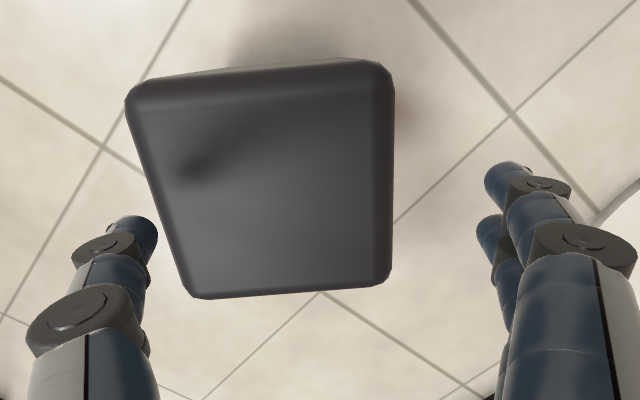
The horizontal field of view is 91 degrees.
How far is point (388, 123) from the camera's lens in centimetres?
14.6

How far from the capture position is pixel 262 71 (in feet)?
0.465

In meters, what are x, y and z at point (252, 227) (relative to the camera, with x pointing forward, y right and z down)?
(0.164, -0.035, 0.014)

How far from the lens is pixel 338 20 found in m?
0.282

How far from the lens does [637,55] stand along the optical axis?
0.981 ft

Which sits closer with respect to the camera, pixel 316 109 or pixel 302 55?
pixel 316 109

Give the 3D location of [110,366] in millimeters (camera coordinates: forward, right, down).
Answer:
(61, -41, 32)

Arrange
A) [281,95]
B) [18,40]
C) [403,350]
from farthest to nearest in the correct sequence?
[403,350] > [18,40] > [281,95]

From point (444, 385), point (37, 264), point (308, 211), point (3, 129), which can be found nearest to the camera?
point (308, 211)

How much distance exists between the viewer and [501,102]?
1.033 ft

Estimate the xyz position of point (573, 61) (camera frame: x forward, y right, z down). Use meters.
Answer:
(0.300, 0.243, -0.133)

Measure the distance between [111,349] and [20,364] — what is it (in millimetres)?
598

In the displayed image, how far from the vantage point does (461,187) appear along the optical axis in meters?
0.354

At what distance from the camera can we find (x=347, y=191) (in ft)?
0.513

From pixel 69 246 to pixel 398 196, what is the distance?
1.298 feet

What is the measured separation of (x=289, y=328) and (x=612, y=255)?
425 millimetres

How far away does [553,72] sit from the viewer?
0.304 meters

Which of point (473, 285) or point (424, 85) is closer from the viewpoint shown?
point (424, 85)

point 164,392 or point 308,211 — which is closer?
point 308,211

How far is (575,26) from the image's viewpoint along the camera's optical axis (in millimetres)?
288

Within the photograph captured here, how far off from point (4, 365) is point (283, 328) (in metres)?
0.417

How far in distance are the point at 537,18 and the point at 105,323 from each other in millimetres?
379
